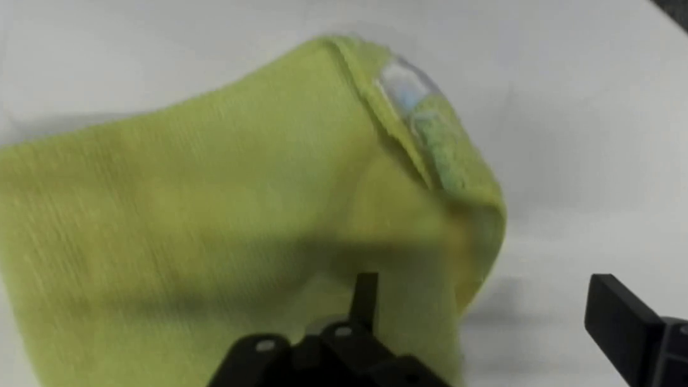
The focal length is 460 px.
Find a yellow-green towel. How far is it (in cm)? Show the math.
Position in the image: (196, 216)
Opposite edges: (18, 322), (492, 179)
Apparent size = √((492 − 18)² + (322 − 179)²) = 495 px
Physical size ≈ 18.1 cm
Distance from the camera = focal length × physical size / apparent size = 460 × 18.1 / 495 = 16.8 cm
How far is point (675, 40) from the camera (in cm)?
22.4
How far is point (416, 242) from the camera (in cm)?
18.8
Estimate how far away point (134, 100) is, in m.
0.164
